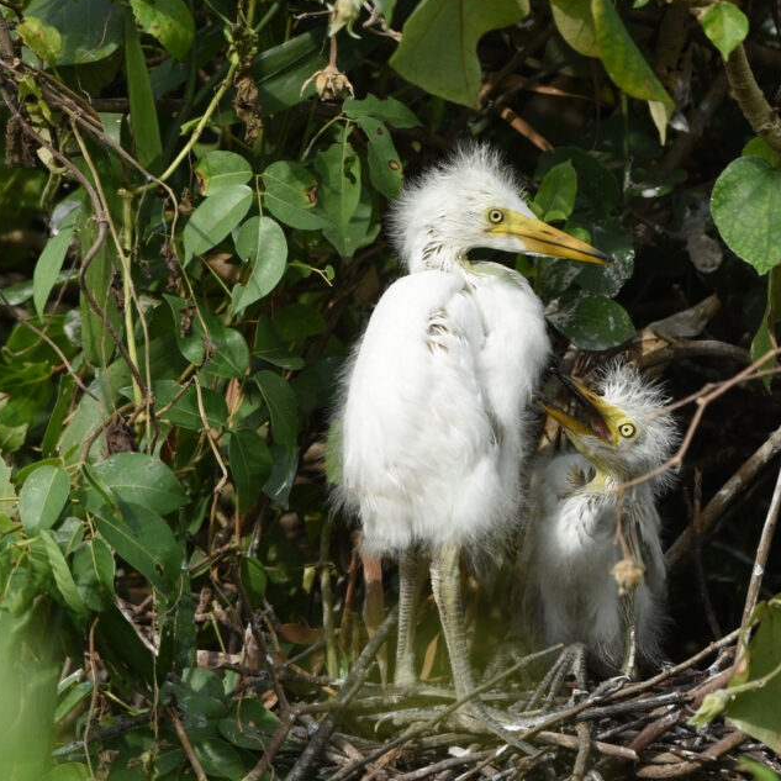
Q: Edge to edge, how wide is the white egret chick at column 448, row 389? Report lengths in meters. Format: JSON
A: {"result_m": 0.13}
Q: I'm curious how long the white egret chick at column 448, row 389 is. Report lengths in meters. Format: JSON
A: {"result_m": 0.38}
Q: what depth is the white egret chick at column 448, row 389 at
Report lengths in meters. Format: JSON
A: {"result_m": 1.22}
